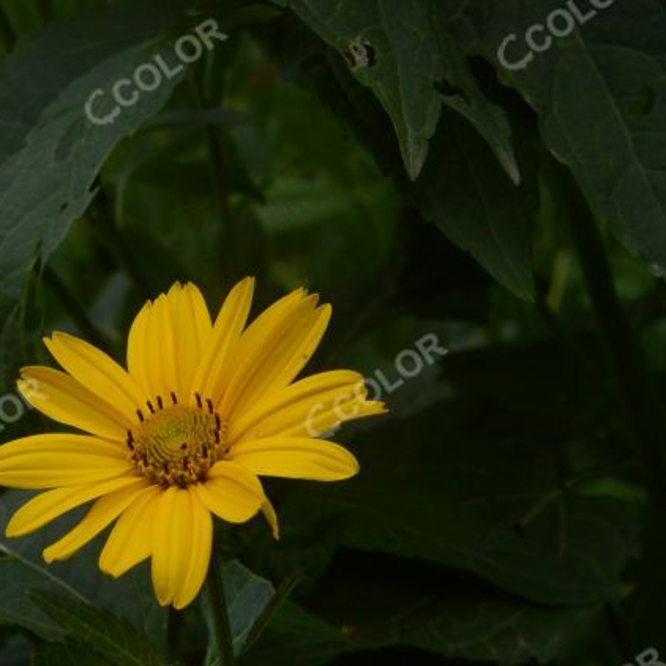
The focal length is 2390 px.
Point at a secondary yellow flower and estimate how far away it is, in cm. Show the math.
Position in the image: (179, 431)
Edge pixels: (8, 526), (352, 371)
Size in the image = √((352 - 8)² + (526 - 371)²) = 377 px
True size ≈ 5.2 cm
Distance = focal length · true size / size in the image = 2390 · 5.2 / 377 = 33.0 cm
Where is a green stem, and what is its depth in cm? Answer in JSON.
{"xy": [628, 362], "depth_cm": 42.1}
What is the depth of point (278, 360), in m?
0.334
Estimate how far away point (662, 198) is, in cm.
34.5
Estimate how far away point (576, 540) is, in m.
0.403
